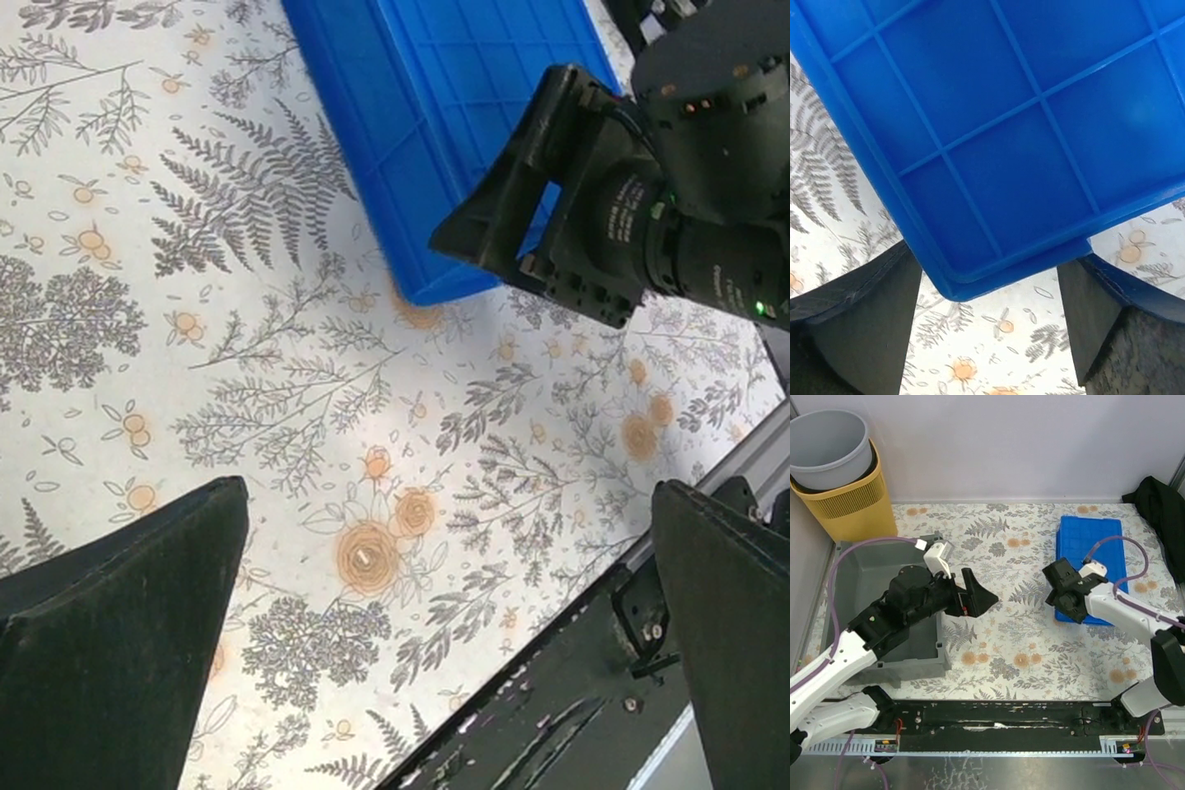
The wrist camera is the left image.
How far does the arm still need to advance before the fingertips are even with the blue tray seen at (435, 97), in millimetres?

Approximately 308 millimetres.

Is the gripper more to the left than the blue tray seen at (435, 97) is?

no

